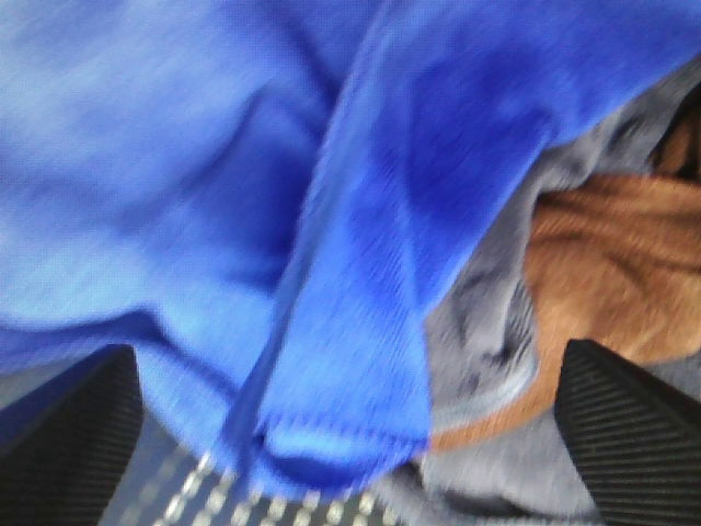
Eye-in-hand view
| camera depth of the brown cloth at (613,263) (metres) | 0.16 |
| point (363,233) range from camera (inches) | 6 |
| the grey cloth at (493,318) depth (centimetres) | 17 |
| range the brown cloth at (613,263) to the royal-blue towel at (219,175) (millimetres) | 121 |
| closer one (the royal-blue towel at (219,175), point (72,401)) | point (72,401) |
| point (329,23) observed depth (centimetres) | 15 |
